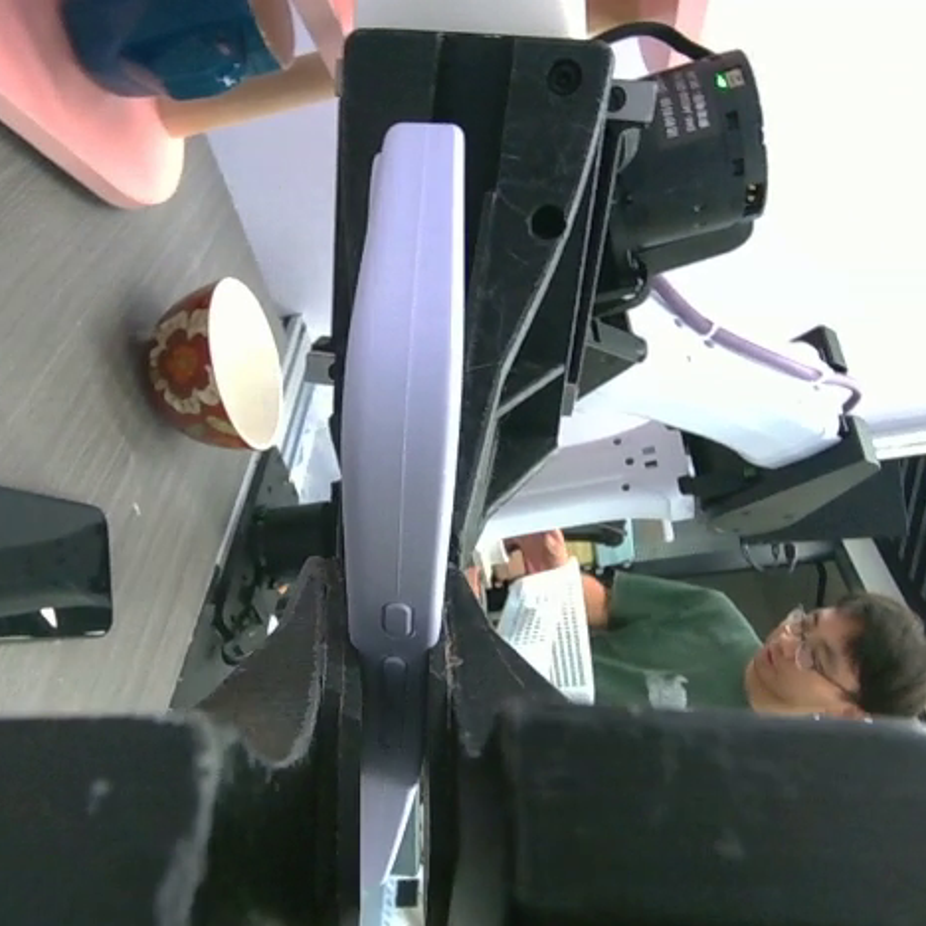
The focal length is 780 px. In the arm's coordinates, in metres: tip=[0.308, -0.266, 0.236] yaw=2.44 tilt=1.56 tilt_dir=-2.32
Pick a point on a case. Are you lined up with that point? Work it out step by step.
Case: at (402, 357)
Spot straight below the gripper: left of the image
Gap right in the image ≈ -0.063 m (measured in the arm's xy plane; from this camera angle, the point appears right of the landing spot)
Gap up in the image ≈ -0.010 m
Image right, in the arm's axes = (cos(yaw), sin(yaw)) = (cos(2.44), sin(2.44)) = (-0.764, 0.645)
Image up, in the arm's axes = (-sin(yaw), cos(yaw)) = (-0.645, -0.764)
Move = gap right * image right + gap up * image up = -0.063 * (-0.764, 0.645) + (-0.010) * (-0.645, -0.764) = (0.055, -0.033) m
Target = tip + move = (0.308, -0.266) + (0.055, -0.033) = (0.363, -0.299) m
Distance to move = sqrt(0.055^2 + (-0.033)^2) = 0.064 m
Lined up (within 0.02 m)? 0.064 >= 0.02, so no
